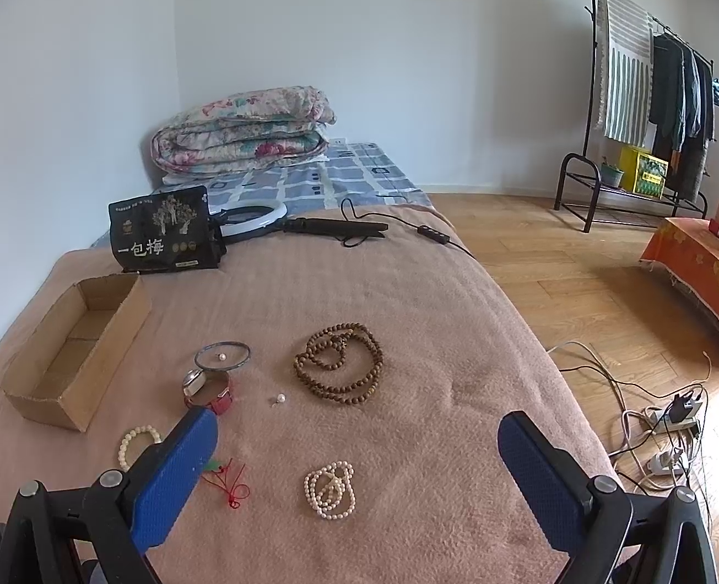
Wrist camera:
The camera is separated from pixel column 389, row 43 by 55.9 inches.
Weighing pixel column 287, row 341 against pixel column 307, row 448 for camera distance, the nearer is pixel column 307, row 448.
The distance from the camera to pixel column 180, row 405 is 13.1 inches.
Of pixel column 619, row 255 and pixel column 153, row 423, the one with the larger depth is pixel column 619, row 255.
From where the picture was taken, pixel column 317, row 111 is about 45.4 inches away.
